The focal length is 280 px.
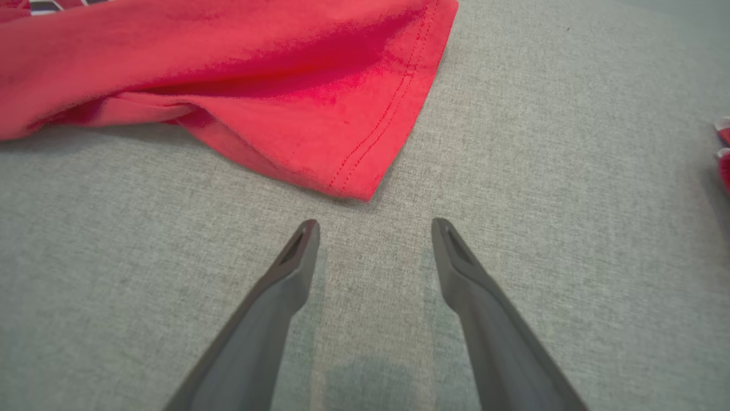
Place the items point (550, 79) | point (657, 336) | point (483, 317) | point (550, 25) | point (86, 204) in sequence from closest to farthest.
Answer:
point (483, 317), point (657, 336), point (86, 204), point (550, 79), point (550, 25)

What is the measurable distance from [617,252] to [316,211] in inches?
5.55

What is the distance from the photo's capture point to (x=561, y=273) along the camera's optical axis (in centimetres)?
12.1

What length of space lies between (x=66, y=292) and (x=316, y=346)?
11.5cm

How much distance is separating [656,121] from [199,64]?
0.850 feet

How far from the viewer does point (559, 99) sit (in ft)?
0.547

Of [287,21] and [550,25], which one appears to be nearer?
[287,21]

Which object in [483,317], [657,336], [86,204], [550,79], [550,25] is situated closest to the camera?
[483,317]

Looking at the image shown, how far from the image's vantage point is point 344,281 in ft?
0.390

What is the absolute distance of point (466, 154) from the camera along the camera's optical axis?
0.146 metres

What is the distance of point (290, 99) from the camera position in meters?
0.152

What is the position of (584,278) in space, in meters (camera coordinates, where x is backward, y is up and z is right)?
(-0.121, -0.033, 0.097)

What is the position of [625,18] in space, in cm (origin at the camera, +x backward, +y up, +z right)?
(-22.4, 15.8, 22.2)

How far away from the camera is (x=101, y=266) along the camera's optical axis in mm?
122

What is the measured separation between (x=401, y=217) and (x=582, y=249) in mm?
84

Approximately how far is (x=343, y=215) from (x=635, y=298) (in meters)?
0.134

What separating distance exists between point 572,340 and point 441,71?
156mm

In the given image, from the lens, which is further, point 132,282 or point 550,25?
point 550,25

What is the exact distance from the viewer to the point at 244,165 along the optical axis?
0.445ft

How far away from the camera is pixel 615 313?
0.379 feet

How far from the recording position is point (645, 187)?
142 mm

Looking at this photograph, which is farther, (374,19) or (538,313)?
(374,19)

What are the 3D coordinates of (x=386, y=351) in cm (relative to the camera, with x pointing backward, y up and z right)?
(-10.9, -5.7, 0.9)
